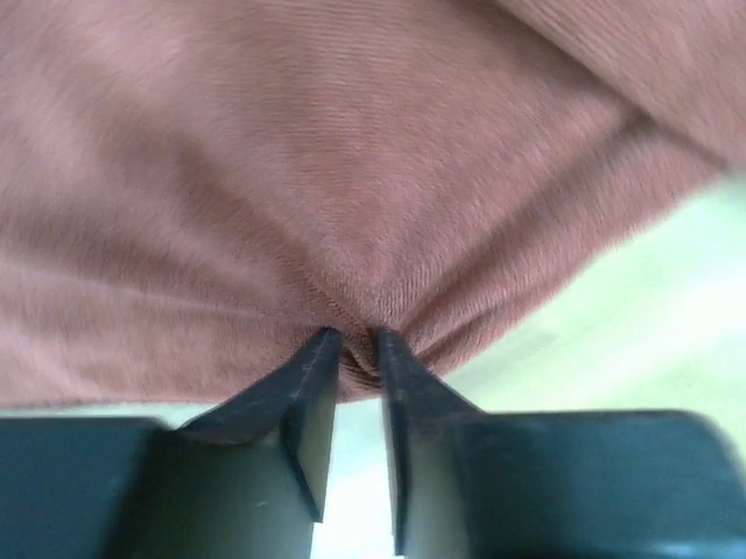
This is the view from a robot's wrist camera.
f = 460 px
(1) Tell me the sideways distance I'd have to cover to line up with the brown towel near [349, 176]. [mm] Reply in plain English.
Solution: 2 millimetres to the left to line up with the brown towel near [349, 176].
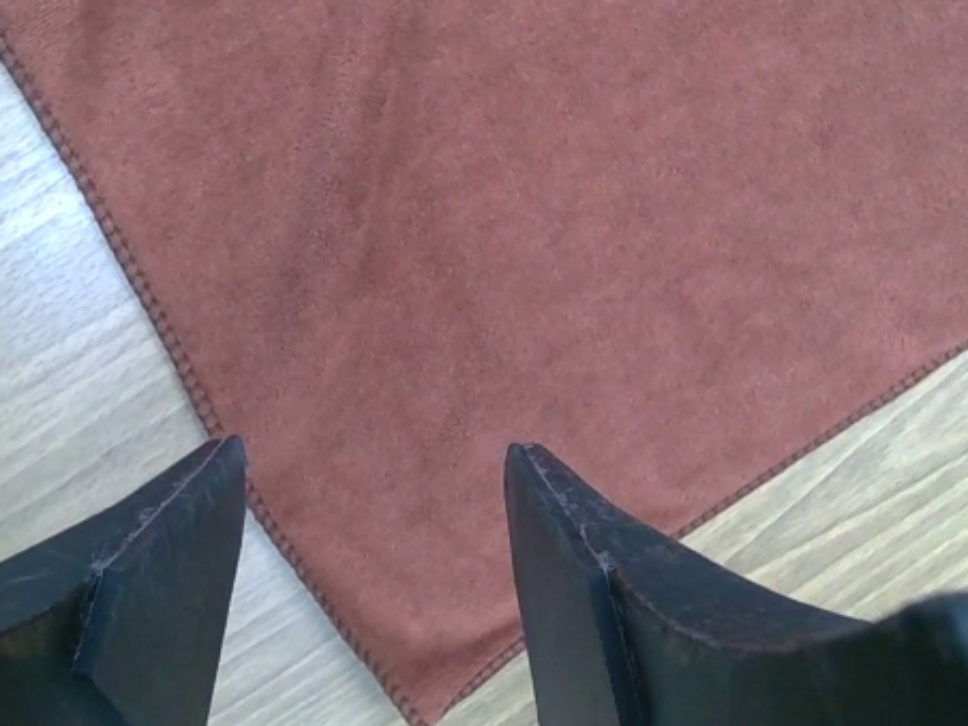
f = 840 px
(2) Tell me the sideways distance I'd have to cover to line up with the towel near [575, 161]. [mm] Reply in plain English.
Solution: 60 millimetres to the right to line up with the towel near [575, 161].
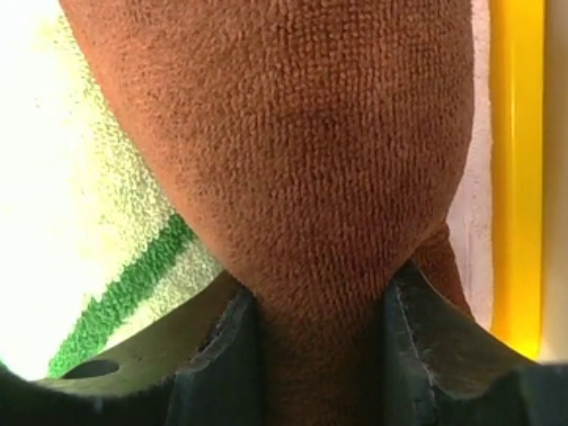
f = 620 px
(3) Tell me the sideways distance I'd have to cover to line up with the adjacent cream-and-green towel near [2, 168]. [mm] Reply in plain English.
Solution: 60 millimetres to the left to line up with the adjacent cream-and-green towel near [2, 168].
